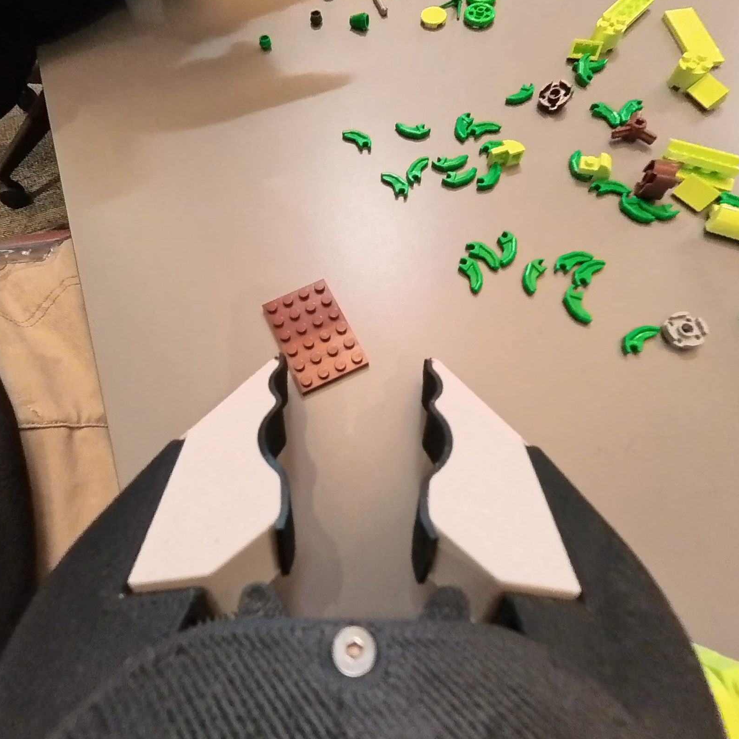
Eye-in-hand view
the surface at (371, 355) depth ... 6.6 in
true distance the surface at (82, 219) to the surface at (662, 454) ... 11.6 in
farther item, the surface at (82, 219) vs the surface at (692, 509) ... the surface at (82, 219)
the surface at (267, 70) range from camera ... 9.4 in
